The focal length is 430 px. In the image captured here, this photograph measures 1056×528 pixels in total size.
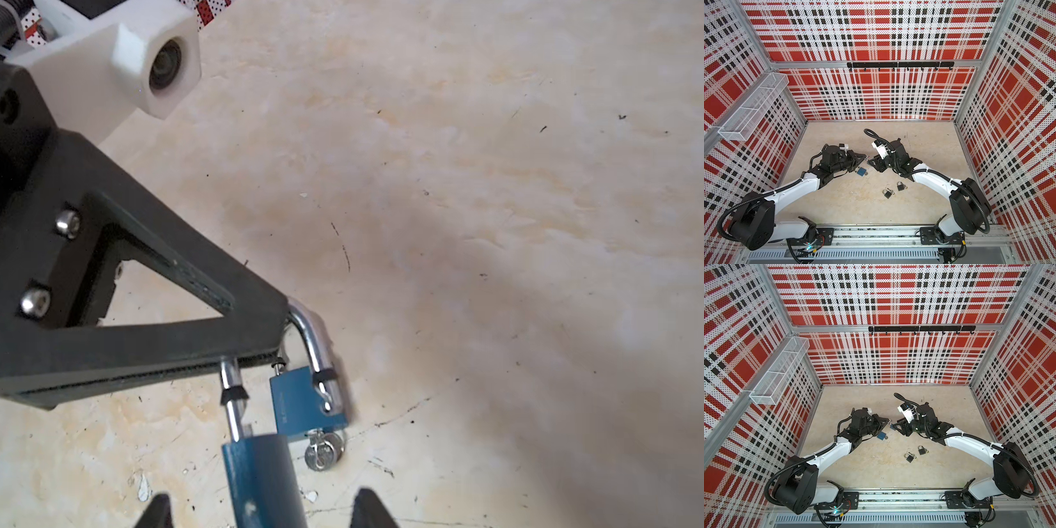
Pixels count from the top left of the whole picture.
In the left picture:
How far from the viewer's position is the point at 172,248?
0.111 metres

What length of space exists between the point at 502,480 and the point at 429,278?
0.121 m

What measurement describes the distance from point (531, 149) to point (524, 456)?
20.7cm

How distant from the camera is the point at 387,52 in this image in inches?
17.55

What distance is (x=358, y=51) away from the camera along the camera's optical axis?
0.456 m

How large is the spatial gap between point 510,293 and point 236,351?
0.756 feet

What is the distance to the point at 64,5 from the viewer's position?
0.130 m

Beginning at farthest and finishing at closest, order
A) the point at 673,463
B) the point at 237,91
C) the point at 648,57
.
1. the point at 237,91
2. the point at 648,57
3. the point at 673,463

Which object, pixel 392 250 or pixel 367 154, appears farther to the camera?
pixel 367 154

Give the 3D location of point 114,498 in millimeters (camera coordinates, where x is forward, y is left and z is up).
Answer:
(266, 164, -153)

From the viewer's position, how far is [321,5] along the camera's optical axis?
20.24 inches

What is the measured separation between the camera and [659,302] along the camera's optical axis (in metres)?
0.287

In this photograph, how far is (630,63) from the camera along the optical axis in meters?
0.381

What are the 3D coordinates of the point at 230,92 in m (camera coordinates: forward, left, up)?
(0.469, 0.138, 0.180)

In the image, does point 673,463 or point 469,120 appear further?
point 469,120

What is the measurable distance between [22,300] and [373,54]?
0.425 m

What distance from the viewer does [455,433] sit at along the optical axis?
26.4cm
